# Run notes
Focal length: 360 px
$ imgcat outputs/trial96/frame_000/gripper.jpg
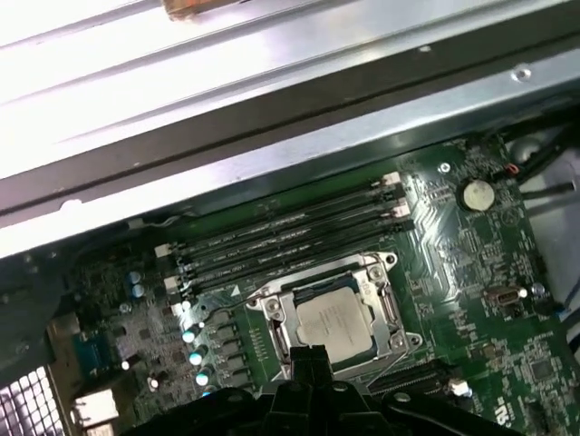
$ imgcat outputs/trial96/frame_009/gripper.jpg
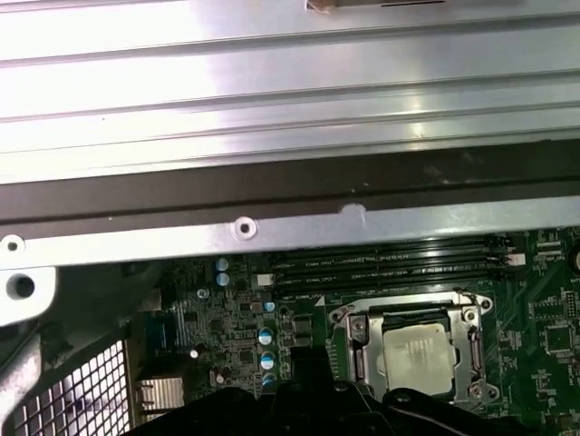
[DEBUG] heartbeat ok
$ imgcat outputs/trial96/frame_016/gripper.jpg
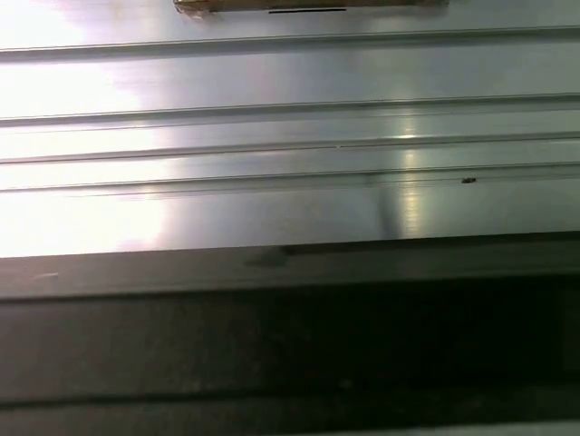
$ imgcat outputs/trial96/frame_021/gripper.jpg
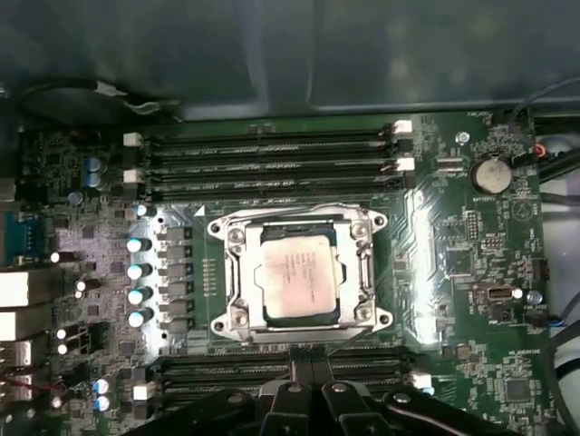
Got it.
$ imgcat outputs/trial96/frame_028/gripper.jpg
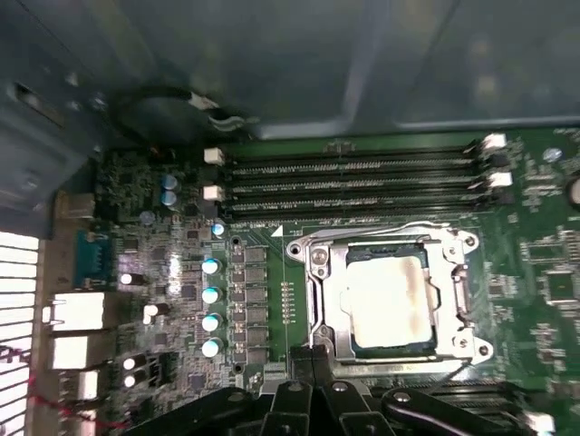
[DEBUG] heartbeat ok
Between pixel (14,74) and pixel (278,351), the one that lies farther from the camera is pixel (278,351).
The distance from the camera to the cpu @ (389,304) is 18.0 cm.
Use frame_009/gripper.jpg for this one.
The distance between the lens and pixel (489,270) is 22.0 cm.
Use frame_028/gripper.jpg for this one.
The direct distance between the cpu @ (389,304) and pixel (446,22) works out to 12.4 cm.
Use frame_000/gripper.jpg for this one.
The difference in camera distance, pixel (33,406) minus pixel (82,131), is -7.5 cm.
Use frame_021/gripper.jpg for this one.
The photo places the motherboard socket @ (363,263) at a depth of 20.1 cm.
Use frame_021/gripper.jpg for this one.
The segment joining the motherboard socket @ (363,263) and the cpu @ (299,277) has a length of 3.6 cm.
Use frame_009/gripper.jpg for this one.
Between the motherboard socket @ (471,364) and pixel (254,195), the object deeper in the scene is the motherboard socket @ (471,364).
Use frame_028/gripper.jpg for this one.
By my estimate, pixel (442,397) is 17.6 cm from the camera.
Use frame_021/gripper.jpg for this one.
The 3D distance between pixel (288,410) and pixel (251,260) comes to 10.9 cm.
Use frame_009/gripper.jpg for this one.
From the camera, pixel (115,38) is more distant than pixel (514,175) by 17.2 cm.
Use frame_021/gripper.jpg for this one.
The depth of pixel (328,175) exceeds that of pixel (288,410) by 11.0 cm.
